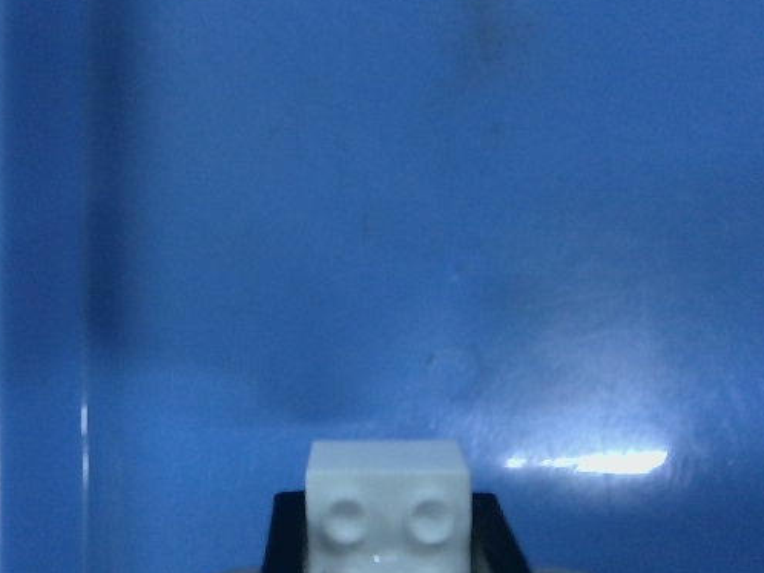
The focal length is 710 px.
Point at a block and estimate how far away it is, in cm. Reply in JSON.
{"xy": [388, 501], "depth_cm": 14.2}
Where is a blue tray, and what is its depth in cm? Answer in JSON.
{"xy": [464, 172], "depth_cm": 21.2}
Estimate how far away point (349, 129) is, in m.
0.21
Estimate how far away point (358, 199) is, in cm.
21.4
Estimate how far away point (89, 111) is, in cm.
20.1
